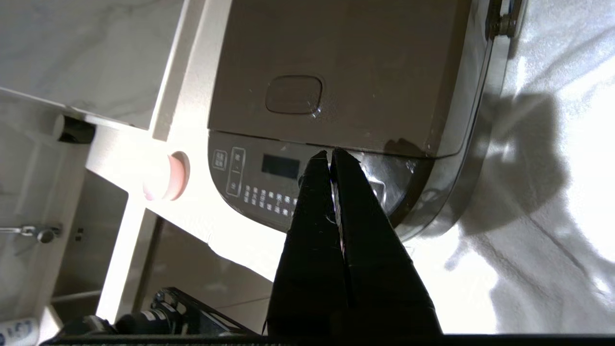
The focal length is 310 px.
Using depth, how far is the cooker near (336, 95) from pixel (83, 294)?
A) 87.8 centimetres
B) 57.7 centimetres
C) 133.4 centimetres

C) 133.4 centimetres

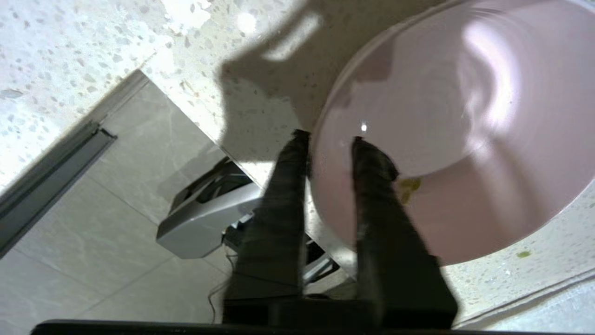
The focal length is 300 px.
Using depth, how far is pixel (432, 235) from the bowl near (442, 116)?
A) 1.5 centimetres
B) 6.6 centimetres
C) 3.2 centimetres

B) 6.6 centimetres

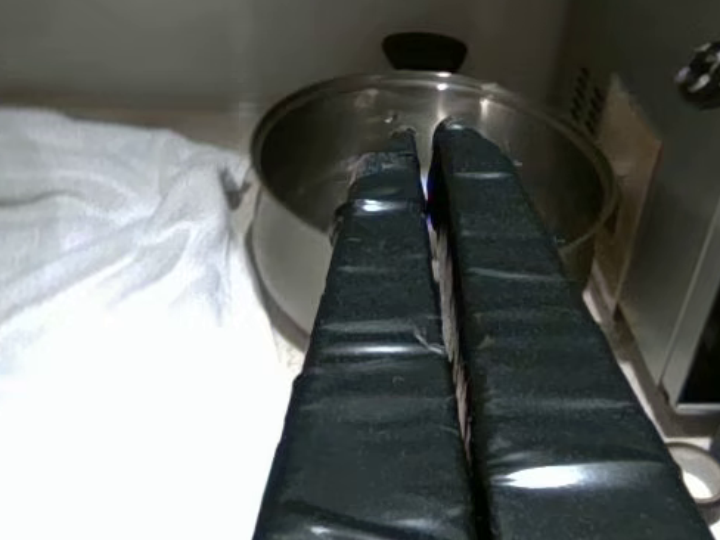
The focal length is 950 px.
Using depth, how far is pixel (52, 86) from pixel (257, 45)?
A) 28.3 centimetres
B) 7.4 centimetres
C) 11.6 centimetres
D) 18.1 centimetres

D) 18.1 centimetres

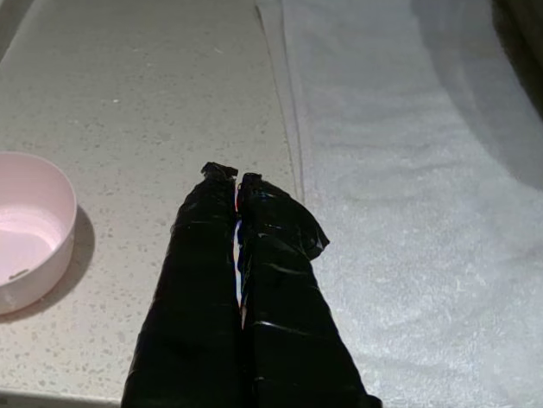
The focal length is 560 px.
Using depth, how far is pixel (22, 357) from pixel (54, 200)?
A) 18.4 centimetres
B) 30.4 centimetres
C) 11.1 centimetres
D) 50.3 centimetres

C) 11.1 centimetres

